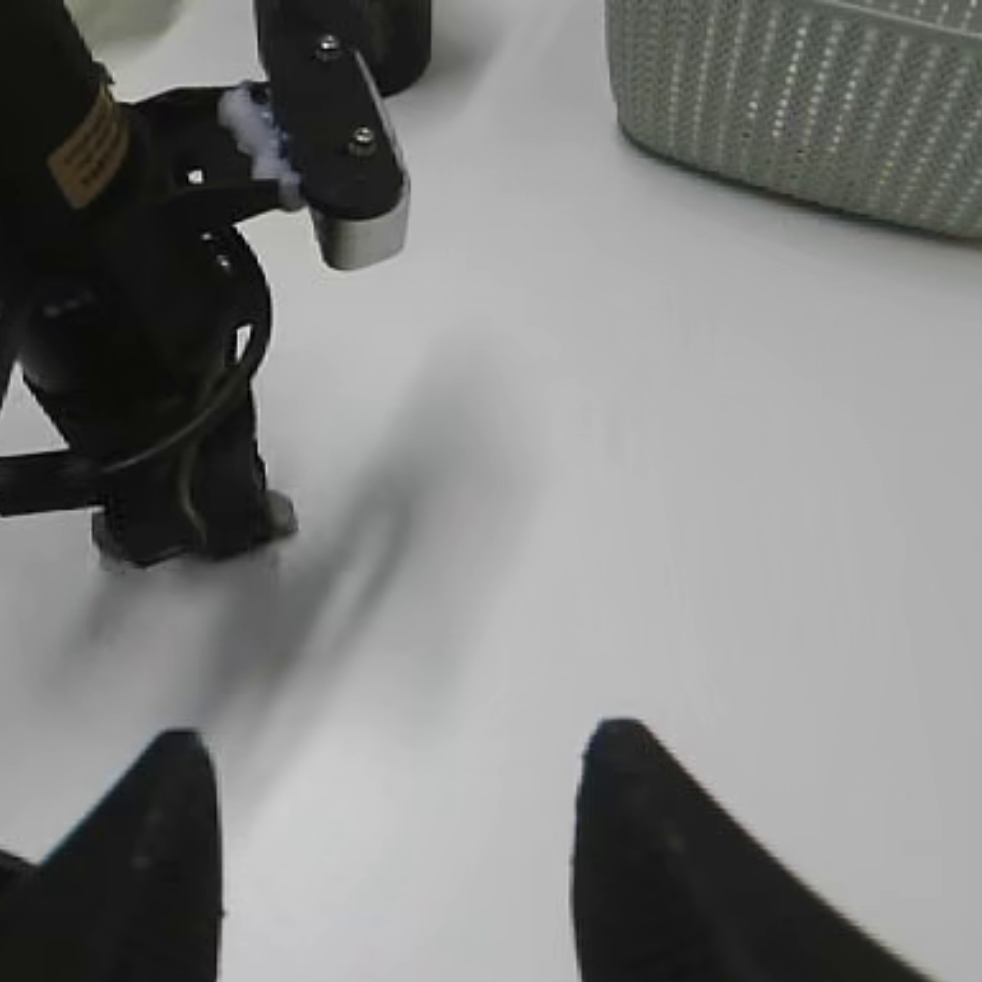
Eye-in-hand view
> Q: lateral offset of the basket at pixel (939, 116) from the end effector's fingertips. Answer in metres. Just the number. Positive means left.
-0.190
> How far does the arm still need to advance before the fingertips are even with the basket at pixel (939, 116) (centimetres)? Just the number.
35.2
